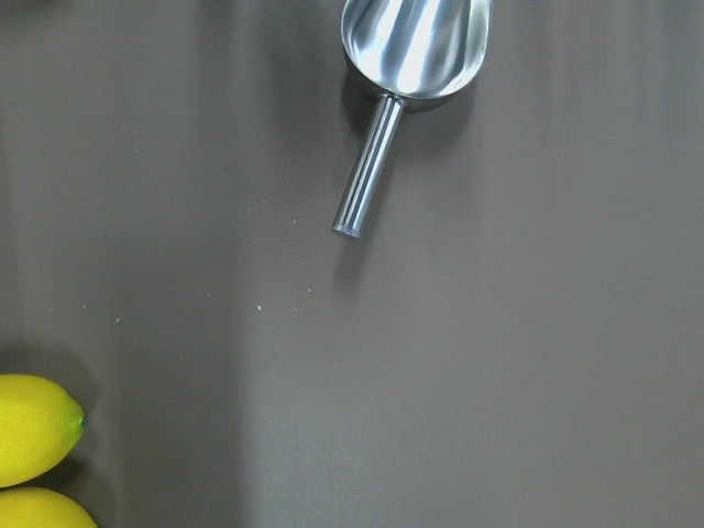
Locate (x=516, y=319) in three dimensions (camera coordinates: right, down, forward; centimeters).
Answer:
(11.9, 4.2, 37.0)

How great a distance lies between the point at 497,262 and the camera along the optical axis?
1.213ft

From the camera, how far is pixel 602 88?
0.376 metres

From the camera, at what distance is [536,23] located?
1.228 ft

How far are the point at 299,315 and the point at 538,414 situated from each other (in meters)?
0.188

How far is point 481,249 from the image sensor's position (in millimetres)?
369

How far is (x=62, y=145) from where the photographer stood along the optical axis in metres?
0.353

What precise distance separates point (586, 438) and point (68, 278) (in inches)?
15.22

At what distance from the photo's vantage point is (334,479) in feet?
1.183

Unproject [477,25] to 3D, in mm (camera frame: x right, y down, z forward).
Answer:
(82, -155, 333)

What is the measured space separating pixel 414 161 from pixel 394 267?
7.8cm

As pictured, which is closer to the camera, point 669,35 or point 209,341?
point 209,341

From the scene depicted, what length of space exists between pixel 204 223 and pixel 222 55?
0.120m

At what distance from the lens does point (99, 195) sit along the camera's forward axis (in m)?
0.354

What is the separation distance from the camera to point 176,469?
0.355 m

